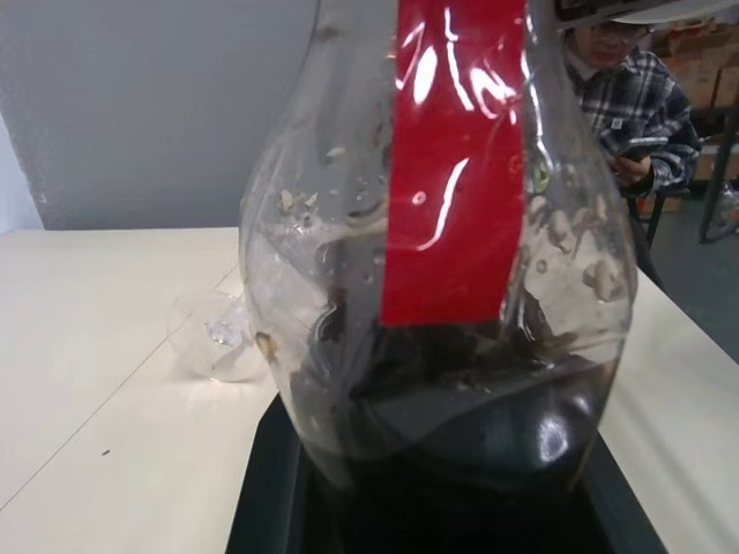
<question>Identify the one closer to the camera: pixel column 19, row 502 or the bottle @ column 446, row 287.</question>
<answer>bottle @ column 446, row 287</answer>
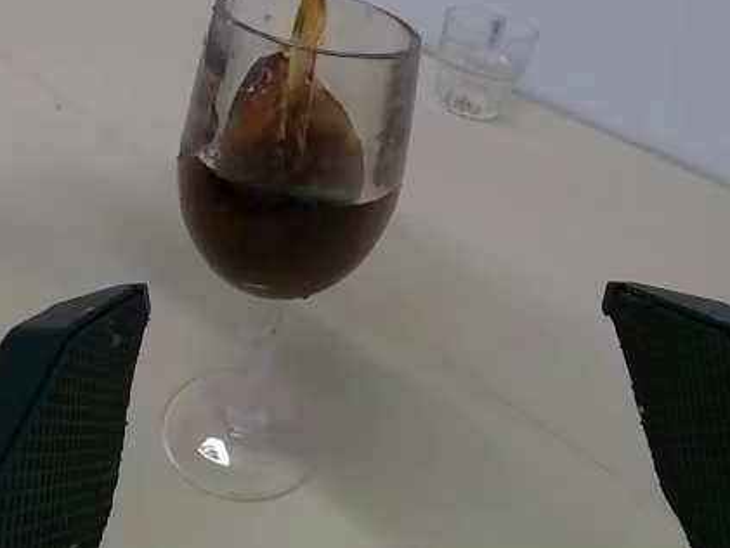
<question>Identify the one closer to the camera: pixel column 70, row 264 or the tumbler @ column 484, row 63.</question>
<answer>pixel column 70, row 264</answer>
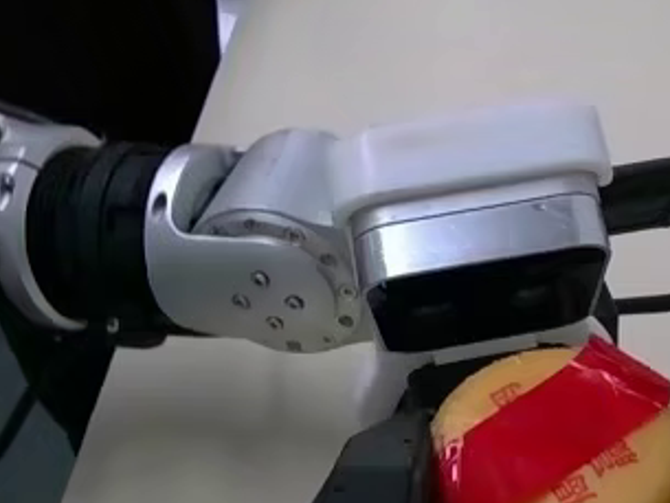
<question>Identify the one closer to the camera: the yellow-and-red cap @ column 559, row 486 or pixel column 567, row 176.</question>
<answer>yellow-and-red cap @ column 559, row 486</answer>
